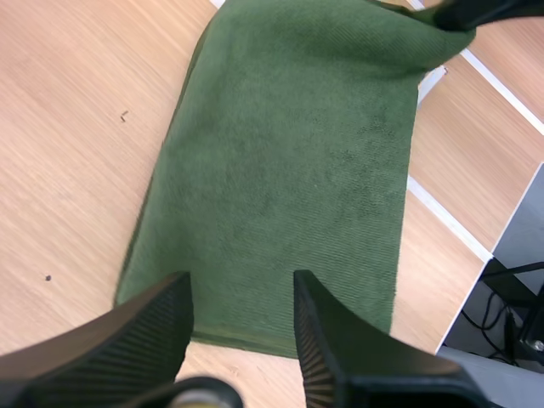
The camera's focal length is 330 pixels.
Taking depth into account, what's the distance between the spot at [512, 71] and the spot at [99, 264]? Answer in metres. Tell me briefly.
Approximately 0.435 meters.
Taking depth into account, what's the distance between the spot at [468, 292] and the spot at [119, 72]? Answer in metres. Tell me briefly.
Approximately 0.333 meters.
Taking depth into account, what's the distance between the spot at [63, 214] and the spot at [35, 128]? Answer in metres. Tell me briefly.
Approximately 0.062 meters.
